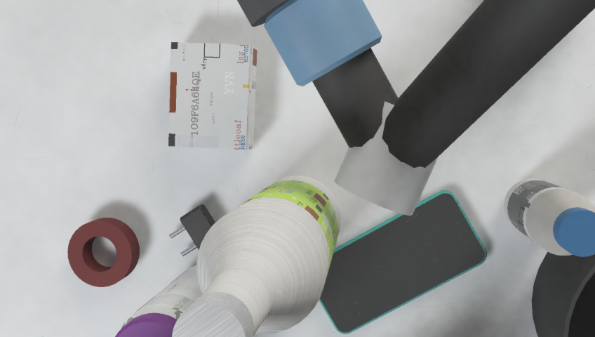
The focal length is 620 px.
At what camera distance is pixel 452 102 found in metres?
0.350

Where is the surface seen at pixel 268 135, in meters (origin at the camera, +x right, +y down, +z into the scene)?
(-0.025, -0.029, 0.539)

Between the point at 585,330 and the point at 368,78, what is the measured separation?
30.2 centimetres

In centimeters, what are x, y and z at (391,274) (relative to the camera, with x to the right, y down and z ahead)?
(8.1, 9.0, 52.8)

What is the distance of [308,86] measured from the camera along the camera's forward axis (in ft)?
1.745

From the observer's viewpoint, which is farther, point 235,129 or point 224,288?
point 235,129

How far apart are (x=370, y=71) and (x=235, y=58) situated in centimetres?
15.3

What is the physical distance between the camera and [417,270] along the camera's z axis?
52.5 centimetres

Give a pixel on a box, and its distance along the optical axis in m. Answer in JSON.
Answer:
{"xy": [212, 95], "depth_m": 0.512}

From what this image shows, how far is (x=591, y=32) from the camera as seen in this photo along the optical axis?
0.501 metres

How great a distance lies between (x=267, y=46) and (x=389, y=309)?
0.249 meters

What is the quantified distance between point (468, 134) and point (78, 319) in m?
0.390

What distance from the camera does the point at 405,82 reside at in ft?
1.712

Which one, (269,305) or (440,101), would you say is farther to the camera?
(440,101)

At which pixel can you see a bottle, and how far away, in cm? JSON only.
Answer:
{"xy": [264, 262], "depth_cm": 31.1}

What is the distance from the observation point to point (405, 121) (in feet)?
1.230

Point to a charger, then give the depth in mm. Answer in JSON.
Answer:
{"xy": [195, 227], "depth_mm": 538}

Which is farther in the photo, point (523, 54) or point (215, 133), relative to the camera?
point (215, 133)

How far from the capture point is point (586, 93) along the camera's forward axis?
1.659 feet

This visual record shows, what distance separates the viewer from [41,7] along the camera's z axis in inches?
21.82
